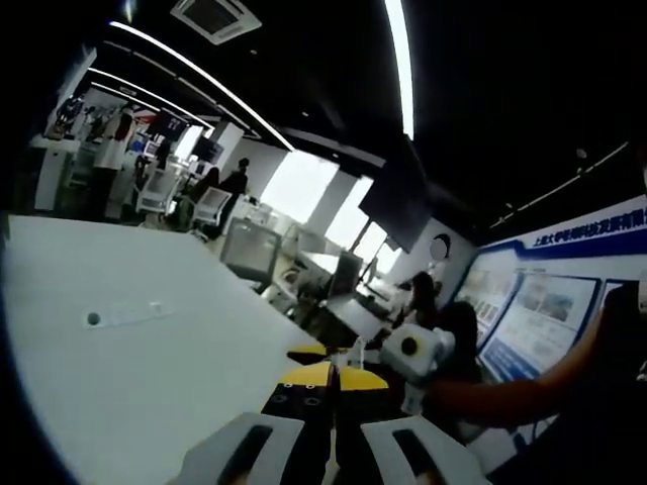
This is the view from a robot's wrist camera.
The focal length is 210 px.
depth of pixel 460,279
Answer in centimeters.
~387.2 cm
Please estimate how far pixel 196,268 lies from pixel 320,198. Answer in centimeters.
~447.8 cm
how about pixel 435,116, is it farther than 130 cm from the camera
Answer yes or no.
Yes
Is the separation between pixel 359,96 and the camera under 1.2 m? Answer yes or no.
No
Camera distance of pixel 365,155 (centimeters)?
~378.1 cm
